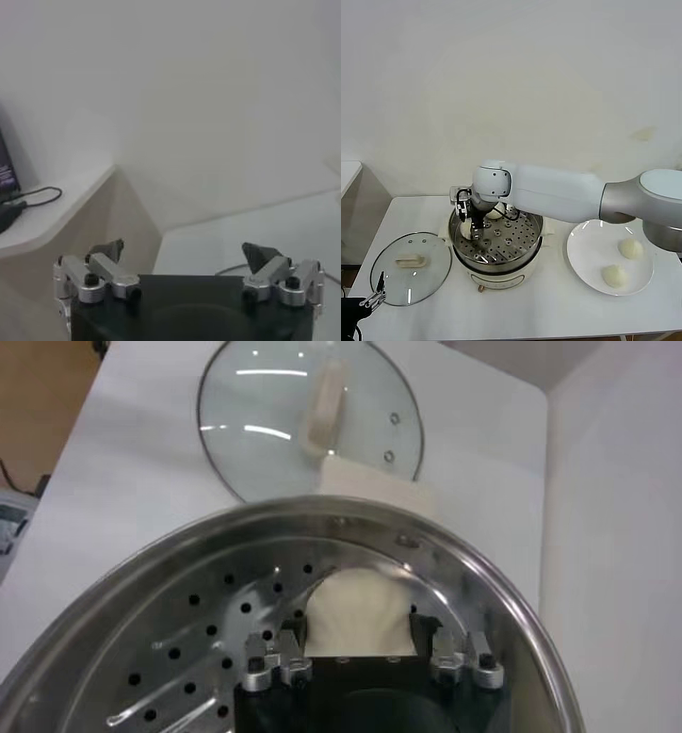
Euclidean distance the spot at pixel (214,477) to the bun near (362,617) (meters):
0.259
Euclidean distance the spot at pixel (282,606) to the spot at pixel (368,595) (meters):
0.065
Euclidean distance the spot at pixel (78,551) to the spot at pixel (111,688) (meters):
0.217
Euclidean distance the spot at pixel (140,660) to the spot at pixel (77,507) (meters):
0.241
